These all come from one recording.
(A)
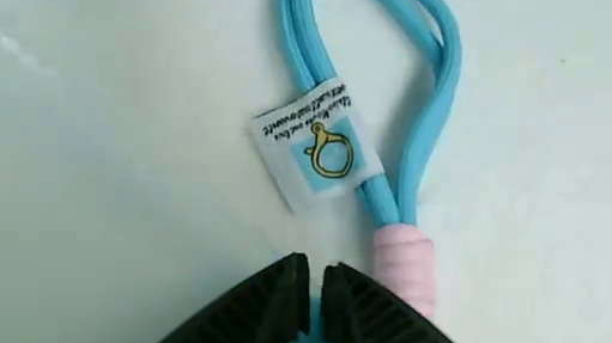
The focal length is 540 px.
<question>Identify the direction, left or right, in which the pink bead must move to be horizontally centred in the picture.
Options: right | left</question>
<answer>left</answer>
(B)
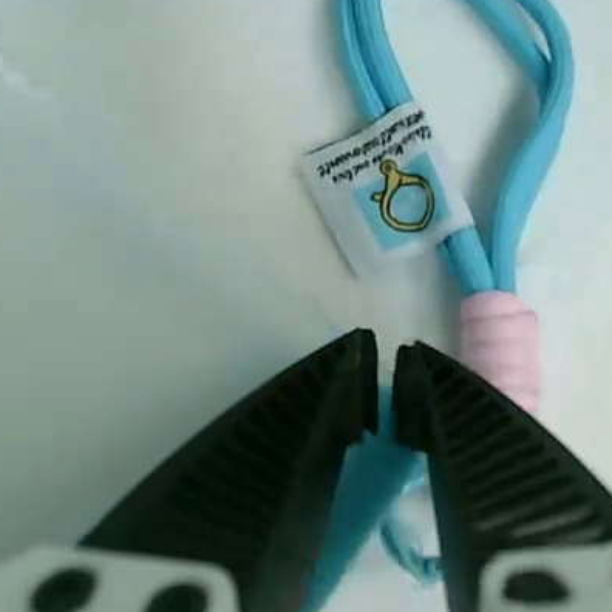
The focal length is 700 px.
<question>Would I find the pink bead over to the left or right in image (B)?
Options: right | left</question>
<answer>right</answer>
